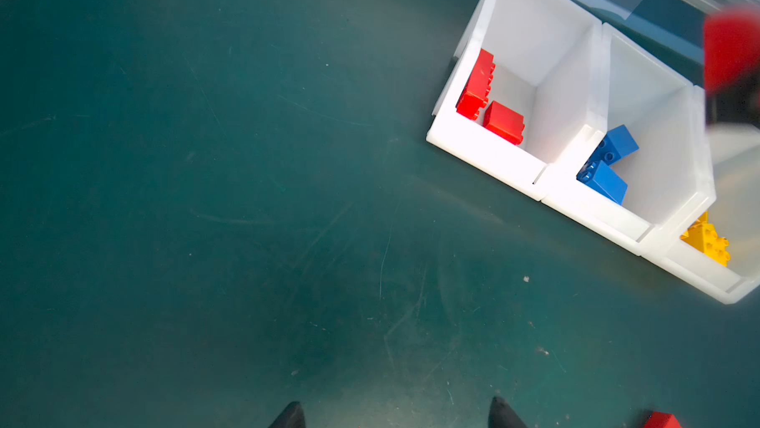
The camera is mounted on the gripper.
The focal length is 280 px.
(1) sideways + vertical offset from gripper axis to the blue lego near (597,174)
A rough figure will do.
Solution: Right 195 mm / up 13 mm.
(2) In this image, how far are the gripper's fingertips from the red lego near (502,121)? A rough figure will do.
Solution: 265 mm.
(3) Project the fingertip-to-blue lego near (597,174) vector onto the approach axis: how long is it? A rough figure will do.
Solution: 205 mm.
